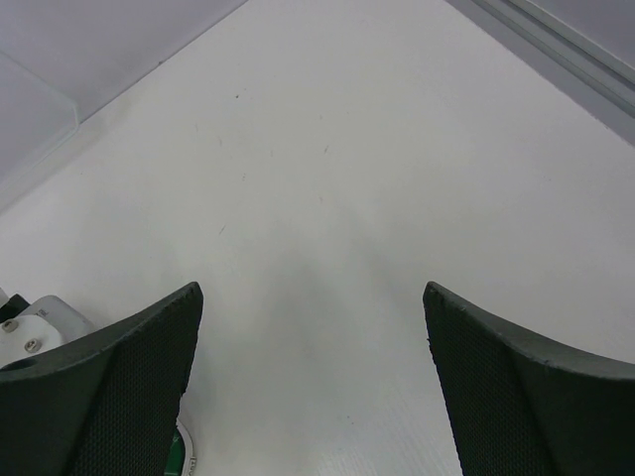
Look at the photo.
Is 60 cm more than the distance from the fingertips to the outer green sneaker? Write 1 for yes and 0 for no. 1
